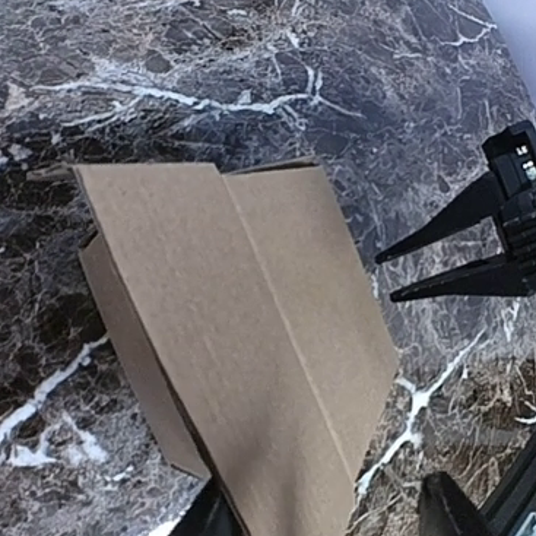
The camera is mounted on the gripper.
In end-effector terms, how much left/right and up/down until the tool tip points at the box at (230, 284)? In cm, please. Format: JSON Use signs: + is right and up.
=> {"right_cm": -2.7, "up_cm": 2.2}
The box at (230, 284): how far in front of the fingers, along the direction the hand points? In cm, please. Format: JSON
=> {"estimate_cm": 5.0}
